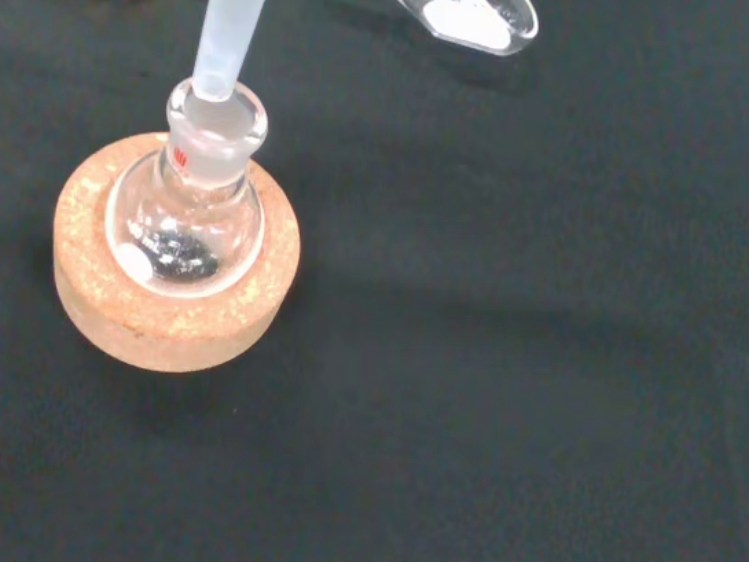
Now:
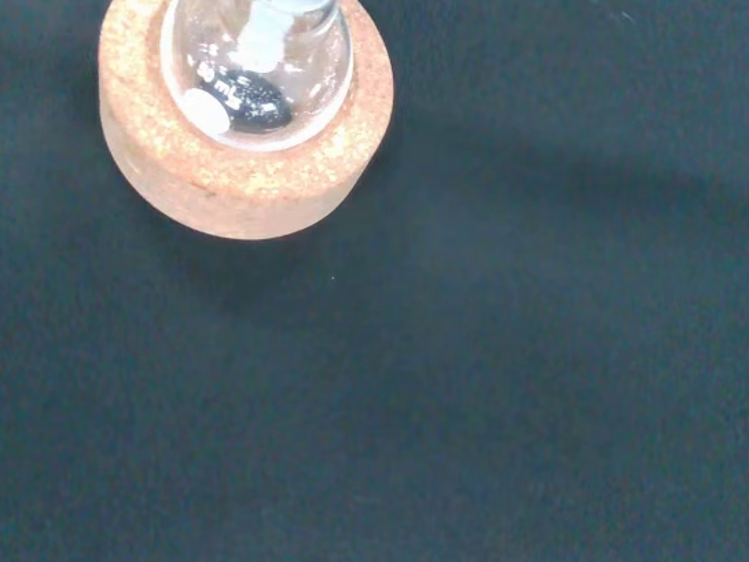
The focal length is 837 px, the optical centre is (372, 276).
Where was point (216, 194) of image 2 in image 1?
[144, 334]
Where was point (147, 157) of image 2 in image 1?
[88, 304]
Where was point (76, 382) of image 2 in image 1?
[18, 502]
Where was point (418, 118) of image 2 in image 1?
[320, 266]
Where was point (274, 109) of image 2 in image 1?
[200, 264]
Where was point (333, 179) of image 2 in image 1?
[244, 322]
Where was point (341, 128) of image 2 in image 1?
[253, 280]
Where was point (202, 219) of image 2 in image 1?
[134, 354]
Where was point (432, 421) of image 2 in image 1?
[333, 526]
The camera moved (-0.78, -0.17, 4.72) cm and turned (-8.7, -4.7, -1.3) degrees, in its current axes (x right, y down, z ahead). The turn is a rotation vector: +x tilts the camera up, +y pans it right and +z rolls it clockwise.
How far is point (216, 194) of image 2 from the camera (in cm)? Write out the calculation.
Match in image 1: (144, 334)
Lens distortion: small
With the camera's turn undone = (144, 334) rotated by (8.7, 4.7, 1.3) degrees = (216, 202)
Disparity in y = 202 - 194 = 8 px, too small to triangulate
Depth: about 21.4 cm
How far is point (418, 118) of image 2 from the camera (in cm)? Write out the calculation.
Match in image 1: (320, 266)
Lens distortion: small
With the camera's turn undone = (320, 266) rotated by (8.7, 4.7, 1.3) degrees = (390, 137)
Disparity in x = 390 - 418 = -28 px
Pixels from centre = 390 - 372 = 18 px
Depth = (focal length * move right - pixels from centre * move ahead) / disparity = (837 * (-0.78) - 18 * 4.72) / (-28) = (-652.86 - 84.96) / (-28) = -737.82 / (-28) = 26.4 cm
